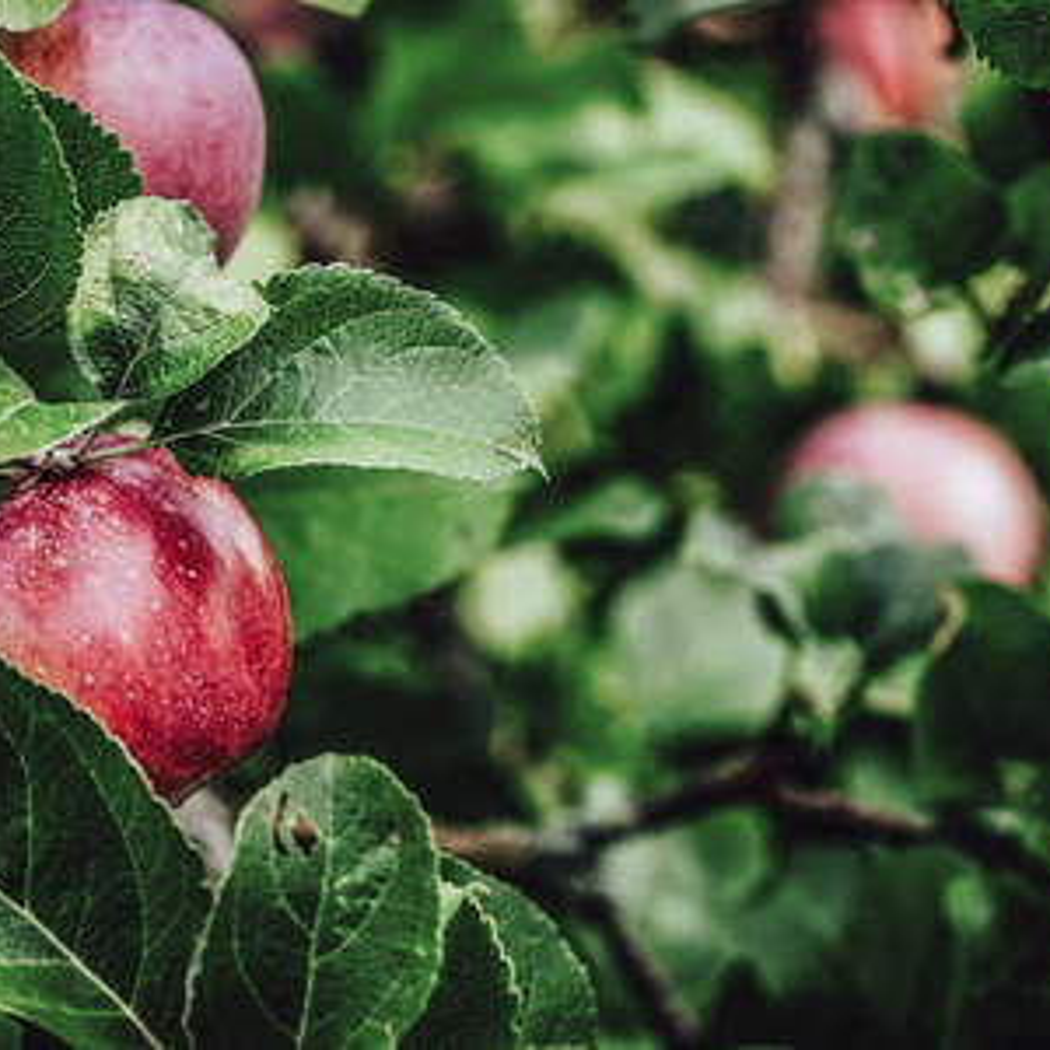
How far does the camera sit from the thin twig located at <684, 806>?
roughly 68.2 centimetres
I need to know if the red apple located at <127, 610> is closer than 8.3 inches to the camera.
no
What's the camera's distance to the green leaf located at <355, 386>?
roughly 44.5 centimetres
